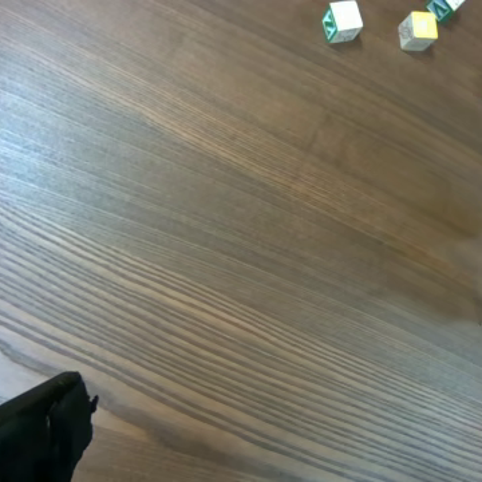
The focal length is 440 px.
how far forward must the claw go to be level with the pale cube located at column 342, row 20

About 43.8cm along the axis.

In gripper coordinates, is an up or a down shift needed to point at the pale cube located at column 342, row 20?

It's up in the gripper's frame.

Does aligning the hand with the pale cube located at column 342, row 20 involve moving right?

Yes

